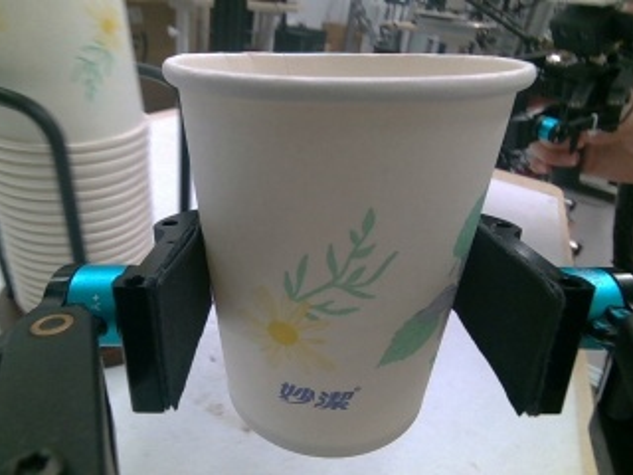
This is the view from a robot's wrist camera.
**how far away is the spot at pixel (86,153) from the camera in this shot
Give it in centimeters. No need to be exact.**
The camera is 17 centimeters from the spot at pixel (86,153).

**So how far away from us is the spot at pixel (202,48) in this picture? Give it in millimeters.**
I'd estimate 2261 millimeters.

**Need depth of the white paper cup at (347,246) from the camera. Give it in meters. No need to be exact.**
It's roughly 0.06 meters from the lens.

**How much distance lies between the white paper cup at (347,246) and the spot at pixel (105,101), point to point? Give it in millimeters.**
Somewhere around 150 millimeters.

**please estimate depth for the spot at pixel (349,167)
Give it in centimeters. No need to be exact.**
5 centimeters or so.

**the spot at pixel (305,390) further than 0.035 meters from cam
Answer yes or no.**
Yes

